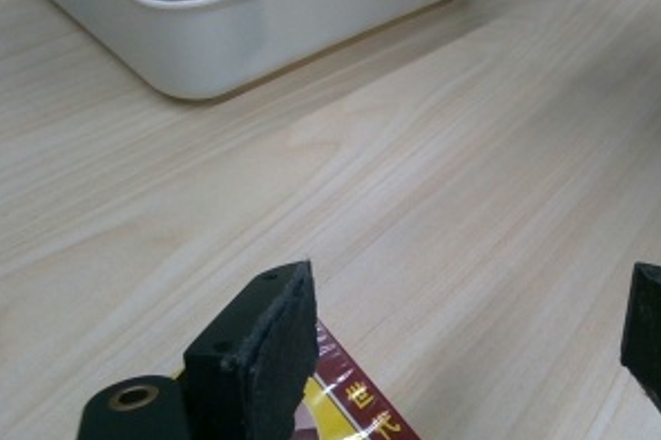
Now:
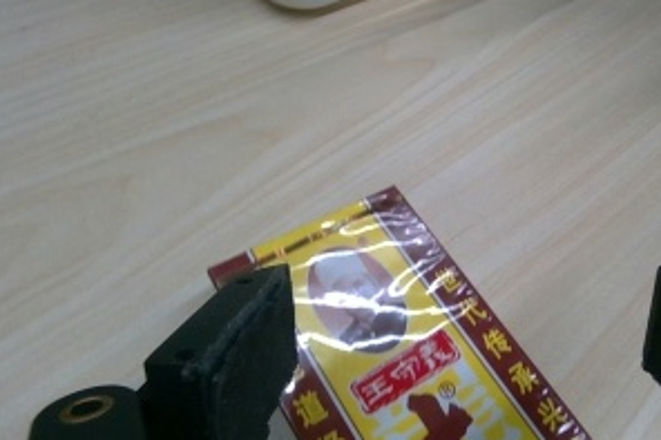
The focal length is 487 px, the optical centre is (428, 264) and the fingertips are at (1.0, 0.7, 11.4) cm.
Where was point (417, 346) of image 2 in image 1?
out of view
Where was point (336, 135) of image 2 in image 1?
[241, 233]
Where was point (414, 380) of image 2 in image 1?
out of view
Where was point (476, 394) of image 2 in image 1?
out of view
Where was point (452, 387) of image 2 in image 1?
out of view
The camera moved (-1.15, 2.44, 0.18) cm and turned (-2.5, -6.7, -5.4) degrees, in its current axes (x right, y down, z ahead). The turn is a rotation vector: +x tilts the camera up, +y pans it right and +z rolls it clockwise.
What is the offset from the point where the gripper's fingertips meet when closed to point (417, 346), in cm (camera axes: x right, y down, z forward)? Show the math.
Match in image 1: out of view, so can't triangulate
Depth by eye ≈ 12.4 cm
Right of the camera = (x − centre x) × depth ÷ focal length = (417 − 428) × 12.4 ÷ 487 = -0.3 cm
Down from the camera = (y − centre y) × depth ÷ focal length = (346 − 264) × 12.4 ÷ 487 = 2.1 cm
From the fingertips = (right, down, depth) − fingertips = (-0.3, 2.1, 12.4) − (1.0, 0.7, 11.4) = (-1.3, 1.4, 1.0) cm
Between the fingers? maybe
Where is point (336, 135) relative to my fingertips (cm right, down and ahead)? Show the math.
Match in image 1: (241, 233)
Lens distortion: small
Without the rotation = (241, 233) rotated by (2.5, 6.7, 5.4) degrees = (308, 199)
Parallax in y = 199 − 135 = 64 px
Pixels from centre = 199 − 264 = -65 px
Depth = (focal length × move down − pixels from centre × move ahead) ÷ parallax = (487 × 2.44 − (-65) × 0.18) ÷ 64 = (1188.28 − (-11.7)) ÷ 64 = 1199.98 ÷ 64 = 18.7 cm
Right of the camera = (x − centre x) × depth ÷ focal length = (336 − 428) × 18.7 ÷ 487 = -3.5 cm
Down from the camera = (y − centre y) × depth ÷ focal length = (135 − 264) × 18.7 ÷ 487 = -5.0 cm
From the fingertips = (right, down, depth) − fingertips = (-3.5, -5.0, 18.7) − (1.0, 0.7, 11.4) = (-4.5, -5.7, 7.3) cm
Between the fingers? no
